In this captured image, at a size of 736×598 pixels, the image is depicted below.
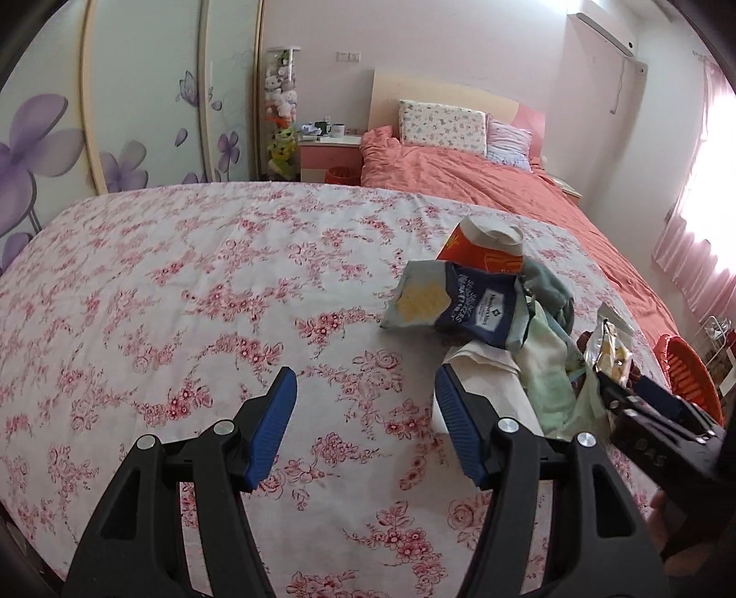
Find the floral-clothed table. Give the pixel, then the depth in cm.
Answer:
(184, 276), 24.6 cm

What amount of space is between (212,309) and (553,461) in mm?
250

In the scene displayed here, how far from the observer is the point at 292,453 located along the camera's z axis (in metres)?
0.149

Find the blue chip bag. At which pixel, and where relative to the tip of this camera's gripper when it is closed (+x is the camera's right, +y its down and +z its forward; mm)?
(455, 303), offset (57, -33, 44)

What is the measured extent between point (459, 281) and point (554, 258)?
0.951 ft

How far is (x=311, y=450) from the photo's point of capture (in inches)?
6.00

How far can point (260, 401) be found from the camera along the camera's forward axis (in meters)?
0.089

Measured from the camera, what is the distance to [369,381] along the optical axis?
19.3cm

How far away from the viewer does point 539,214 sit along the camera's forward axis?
1.228m

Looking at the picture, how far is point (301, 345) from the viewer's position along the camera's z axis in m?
0.208

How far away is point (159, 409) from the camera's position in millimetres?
148

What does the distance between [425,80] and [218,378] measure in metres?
2.291

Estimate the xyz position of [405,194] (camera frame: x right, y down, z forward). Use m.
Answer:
(0.063, -0.172, 0.434)

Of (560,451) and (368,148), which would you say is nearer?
(560,451)

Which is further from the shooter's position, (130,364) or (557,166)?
(557,166)

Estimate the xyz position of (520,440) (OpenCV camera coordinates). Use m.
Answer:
(0.043, 0.039, 0.064)

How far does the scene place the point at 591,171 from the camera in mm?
2070

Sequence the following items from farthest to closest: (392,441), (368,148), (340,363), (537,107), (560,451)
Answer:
(537,107), (368,148), (340,363), (392,441), (560,451)

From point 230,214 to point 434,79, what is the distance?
211.3 cm
